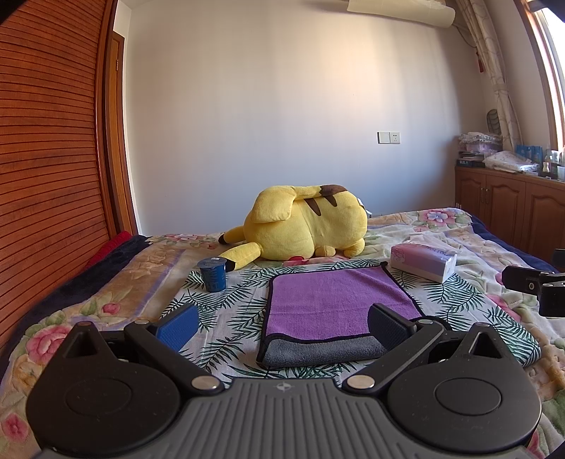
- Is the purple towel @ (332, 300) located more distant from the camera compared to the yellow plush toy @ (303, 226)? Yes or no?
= no
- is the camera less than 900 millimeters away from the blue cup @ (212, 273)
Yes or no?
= yes
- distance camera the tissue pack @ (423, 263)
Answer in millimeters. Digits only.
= 517
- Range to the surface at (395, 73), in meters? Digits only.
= 1.407
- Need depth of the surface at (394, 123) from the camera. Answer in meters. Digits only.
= 1.520
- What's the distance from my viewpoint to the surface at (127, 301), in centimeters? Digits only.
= 50.8
